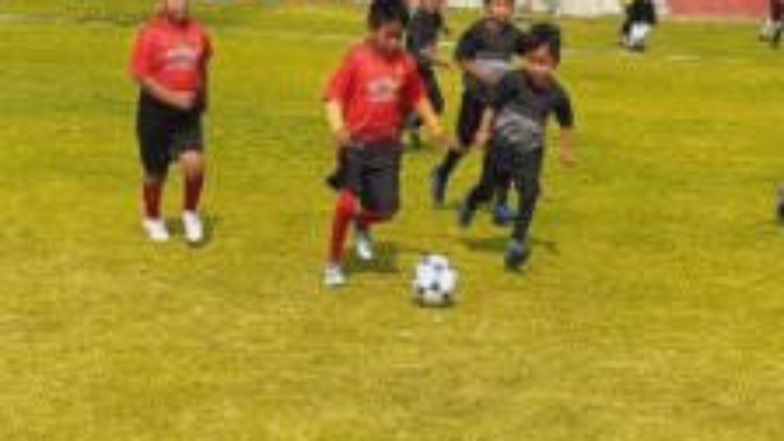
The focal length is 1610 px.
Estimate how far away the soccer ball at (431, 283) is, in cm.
1012.5
